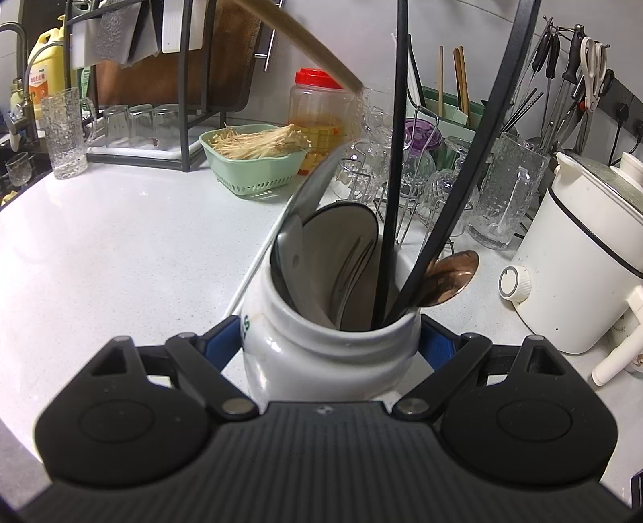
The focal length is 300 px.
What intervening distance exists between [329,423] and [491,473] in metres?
0.032

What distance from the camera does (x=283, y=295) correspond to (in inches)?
4.15

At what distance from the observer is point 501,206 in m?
0.343

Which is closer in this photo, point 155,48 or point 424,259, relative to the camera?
point 424,259

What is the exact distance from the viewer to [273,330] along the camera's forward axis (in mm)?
98

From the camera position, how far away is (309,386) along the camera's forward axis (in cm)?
9.2

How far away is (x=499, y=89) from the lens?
2.61 inches

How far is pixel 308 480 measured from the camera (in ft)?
0.122

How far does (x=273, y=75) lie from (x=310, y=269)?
0.493 m

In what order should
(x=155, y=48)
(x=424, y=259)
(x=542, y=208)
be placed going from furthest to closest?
1. (x=155, y=48)
2. (x=542, y=208)
3. (x=424, y=259)

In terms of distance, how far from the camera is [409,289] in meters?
0.097

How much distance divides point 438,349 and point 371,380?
0.029 metres

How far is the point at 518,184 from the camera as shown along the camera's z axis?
297 mm

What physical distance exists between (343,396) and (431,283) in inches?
1.94

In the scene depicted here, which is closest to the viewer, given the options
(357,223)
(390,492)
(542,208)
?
(390,492)

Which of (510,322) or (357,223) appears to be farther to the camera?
(510,322)

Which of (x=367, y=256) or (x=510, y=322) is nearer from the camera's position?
(x=367, y=256)

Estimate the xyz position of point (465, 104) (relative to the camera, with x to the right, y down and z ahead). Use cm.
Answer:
(21.0, -21.6, 37.4)

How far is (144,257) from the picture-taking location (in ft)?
0.900

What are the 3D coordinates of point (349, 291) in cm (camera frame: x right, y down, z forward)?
(1.1, 1.9, 13.1)

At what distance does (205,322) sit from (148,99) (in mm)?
468

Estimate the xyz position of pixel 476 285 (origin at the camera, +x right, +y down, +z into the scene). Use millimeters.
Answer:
(179, 44, 319)

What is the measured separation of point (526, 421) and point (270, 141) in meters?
0.371
